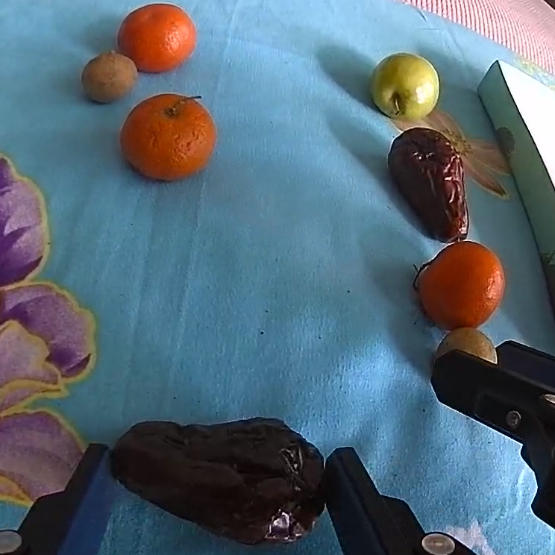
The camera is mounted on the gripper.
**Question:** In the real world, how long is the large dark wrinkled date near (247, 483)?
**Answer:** 5 centimetres

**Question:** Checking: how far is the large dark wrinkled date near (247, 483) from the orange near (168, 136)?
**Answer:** 12 centimetres

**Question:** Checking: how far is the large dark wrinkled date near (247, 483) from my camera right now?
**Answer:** 10 centimetres

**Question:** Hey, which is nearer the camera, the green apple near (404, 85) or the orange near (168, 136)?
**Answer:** the orange

